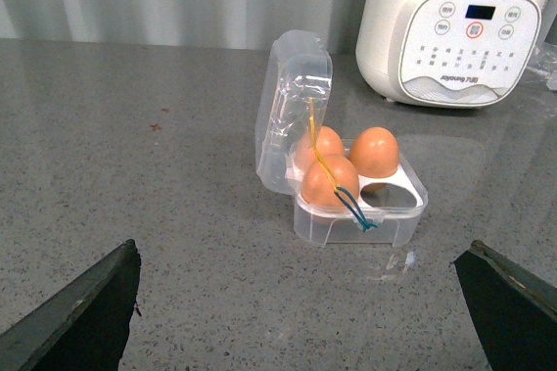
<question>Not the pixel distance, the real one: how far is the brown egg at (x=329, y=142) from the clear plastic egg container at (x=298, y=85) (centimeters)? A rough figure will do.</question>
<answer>9</answer>
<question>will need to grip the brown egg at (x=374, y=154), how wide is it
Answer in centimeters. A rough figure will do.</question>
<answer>4</answer>
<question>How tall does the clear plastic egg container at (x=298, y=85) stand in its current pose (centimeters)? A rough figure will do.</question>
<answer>14</answer>
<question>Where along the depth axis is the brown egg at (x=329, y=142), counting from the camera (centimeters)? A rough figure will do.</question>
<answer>31</answer>
